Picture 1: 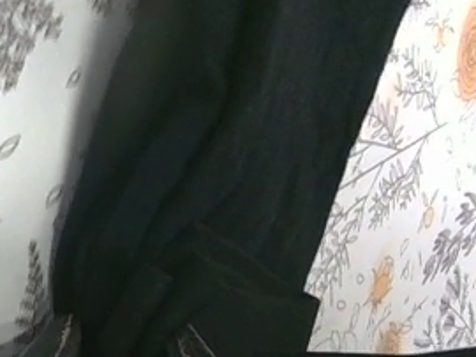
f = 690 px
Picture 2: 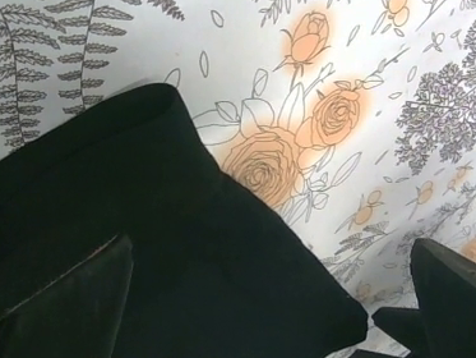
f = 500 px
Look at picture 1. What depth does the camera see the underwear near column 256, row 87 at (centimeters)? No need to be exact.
16

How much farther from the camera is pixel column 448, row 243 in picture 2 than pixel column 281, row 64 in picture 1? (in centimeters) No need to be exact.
15

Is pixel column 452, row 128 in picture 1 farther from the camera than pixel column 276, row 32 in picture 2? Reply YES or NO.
YES

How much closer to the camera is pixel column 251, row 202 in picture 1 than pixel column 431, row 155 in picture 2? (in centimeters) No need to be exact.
9

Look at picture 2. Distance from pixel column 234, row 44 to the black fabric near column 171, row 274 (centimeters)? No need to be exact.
9

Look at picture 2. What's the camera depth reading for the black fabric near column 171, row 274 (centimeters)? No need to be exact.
20

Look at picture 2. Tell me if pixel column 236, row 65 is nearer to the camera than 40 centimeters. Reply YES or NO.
YES

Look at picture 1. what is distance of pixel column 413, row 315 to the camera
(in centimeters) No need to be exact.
32

